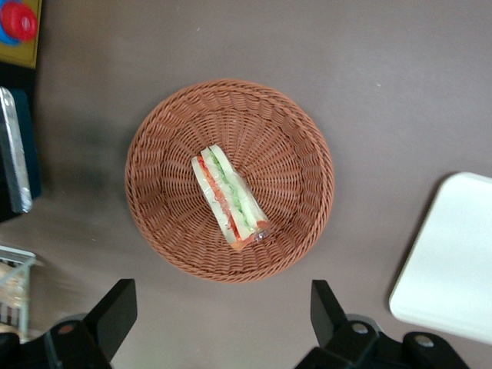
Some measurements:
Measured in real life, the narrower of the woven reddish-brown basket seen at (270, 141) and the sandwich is the sandwich.
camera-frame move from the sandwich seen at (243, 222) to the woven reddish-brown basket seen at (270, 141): 0.039 m to the right, 0.109 m up and 0.078 m forward
